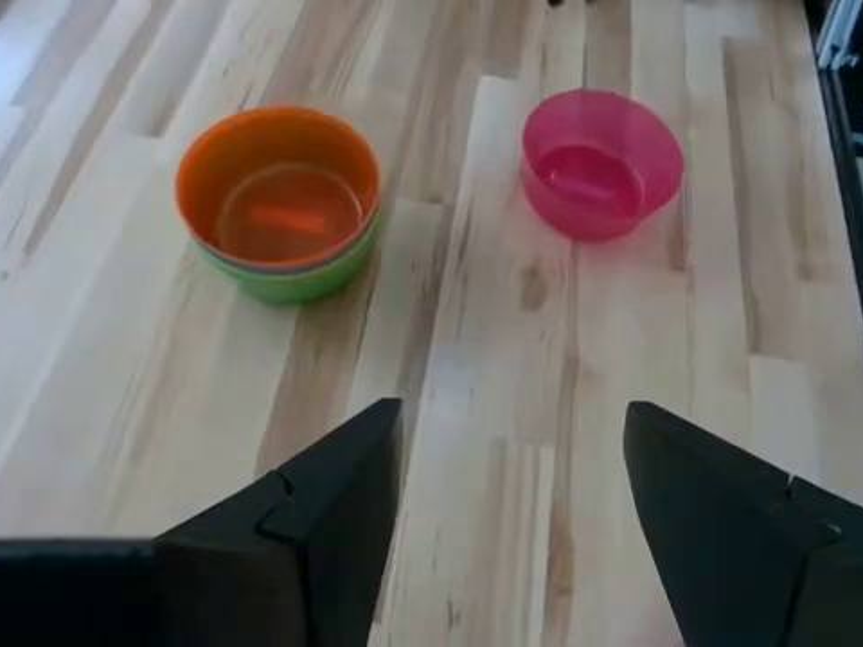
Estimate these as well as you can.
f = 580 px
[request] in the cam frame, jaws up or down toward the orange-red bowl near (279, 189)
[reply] up
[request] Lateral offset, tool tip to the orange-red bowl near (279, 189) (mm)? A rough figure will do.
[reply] left: 140
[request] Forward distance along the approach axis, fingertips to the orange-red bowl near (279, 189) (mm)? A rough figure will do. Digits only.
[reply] 301
